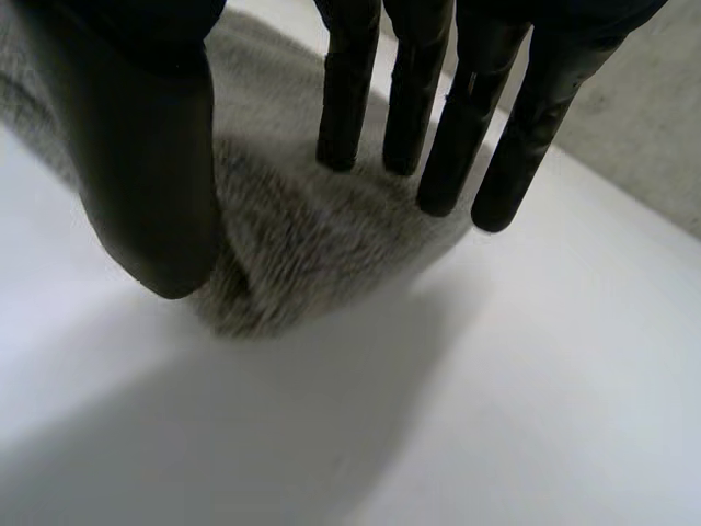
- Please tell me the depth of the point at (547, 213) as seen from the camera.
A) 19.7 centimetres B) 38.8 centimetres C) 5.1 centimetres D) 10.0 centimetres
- B
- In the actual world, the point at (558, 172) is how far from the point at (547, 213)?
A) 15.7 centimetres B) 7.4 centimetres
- A
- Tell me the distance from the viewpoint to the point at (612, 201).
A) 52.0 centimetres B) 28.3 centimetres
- A
